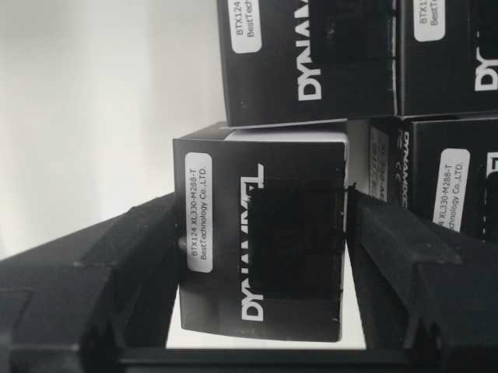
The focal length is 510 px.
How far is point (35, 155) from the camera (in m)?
0.199
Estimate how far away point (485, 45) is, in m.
0.136
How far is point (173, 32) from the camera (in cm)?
18.6
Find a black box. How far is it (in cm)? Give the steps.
Location: (260, 193)
Endpoints: (178, 229), (343, 235)
Size in the image = sqrt((343 - 178)**2 + (235 - 229)**2) = 165 px
Physical size ~ 4.6 cm
Distance from the camera = focal length * physical size / size in the image = 510 * 4.6 / 165 = 14.2 cm
